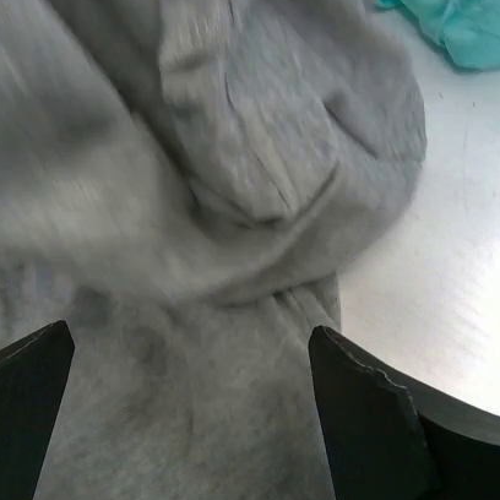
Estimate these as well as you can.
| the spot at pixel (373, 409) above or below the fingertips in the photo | Below |
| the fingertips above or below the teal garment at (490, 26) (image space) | Below |
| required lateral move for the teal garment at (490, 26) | Right |
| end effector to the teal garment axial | 122 mm |
